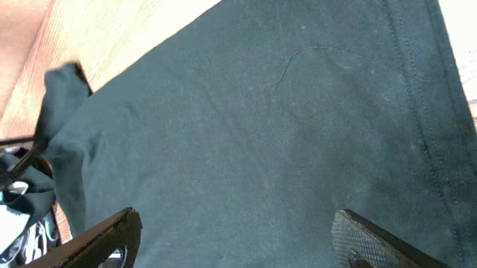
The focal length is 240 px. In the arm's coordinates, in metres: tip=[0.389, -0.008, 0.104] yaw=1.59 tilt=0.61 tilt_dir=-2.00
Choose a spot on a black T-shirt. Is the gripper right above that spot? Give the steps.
Black T-shirt: at (283, 127)
Going straight down, the gripper lands at: (314, 156)
Error right in the image ~ -0.028 m
Error up in the image ~ 0.021 m
Image right, in the arm's axes = (cos(yaw), sin(yaw)) = (cos(1.59), sin(1.59)) = (-0.019, 1.000)
Image up, in the arm's axes = (-sin(yaw), cos(yaw)) = (-1.000, -0.019)
Move = error right * image right + error up * image up = -0.028 * (-0.019, 1.000) + 0.021 * (-1.000, -0.019) = (-0.020, -0.028) m
Target = tip + move = (0.389, -0.008) + (-0.020, -0.028) = (0.369, -0.036) m
Distance to move = sqrt((-0.020)**2 + (-0.028)**2) = 0.034 m
Lined up (within 0.02 m)? 0.034 >= 0.02, so no
